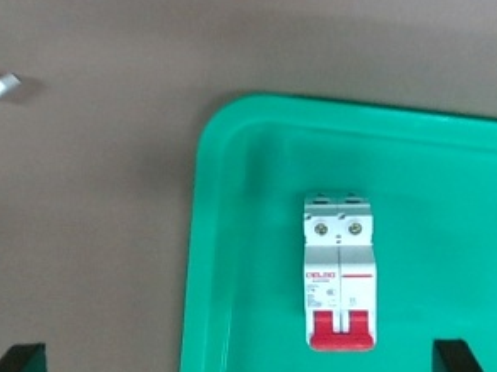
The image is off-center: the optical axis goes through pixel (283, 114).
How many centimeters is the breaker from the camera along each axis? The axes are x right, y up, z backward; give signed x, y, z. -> 2.9, -8.0, -32.1
